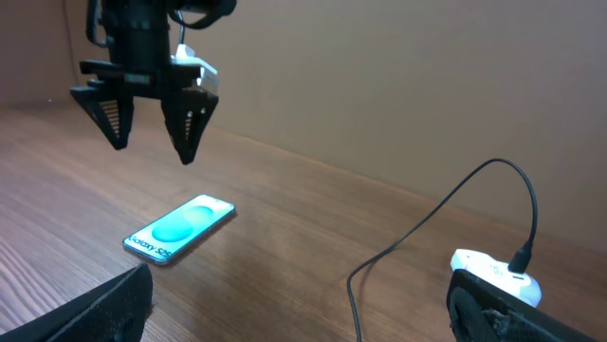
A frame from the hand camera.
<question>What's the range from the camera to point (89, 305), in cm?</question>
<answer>Approx. 6.8 cm.</answer>
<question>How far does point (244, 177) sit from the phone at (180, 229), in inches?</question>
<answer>Approx. 7.6 in.</answer>
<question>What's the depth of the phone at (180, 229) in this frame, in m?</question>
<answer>Approx. 0.392 m.</answer>
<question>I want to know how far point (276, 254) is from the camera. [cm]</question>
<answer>Approx. 38.7 cm.</answer>
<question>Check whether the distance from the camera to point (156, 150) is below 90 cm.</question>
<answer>Yes.</answer>
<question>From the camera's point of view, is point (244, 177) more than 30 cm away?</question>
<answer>Yes.</answer>
